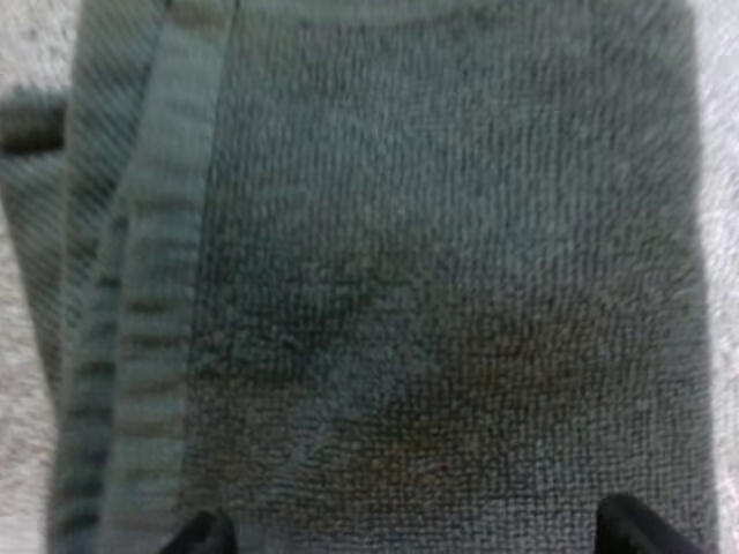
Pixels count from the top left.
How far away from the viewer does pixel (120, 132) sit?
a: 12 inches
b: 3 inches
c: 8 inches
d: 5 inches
d
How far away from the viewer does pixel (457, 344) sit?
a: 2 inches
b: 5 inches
b
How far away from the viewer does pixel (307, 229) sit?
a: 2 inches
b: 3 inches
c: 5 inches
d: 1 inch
c
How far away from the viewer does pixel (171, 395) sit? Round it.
5 inches
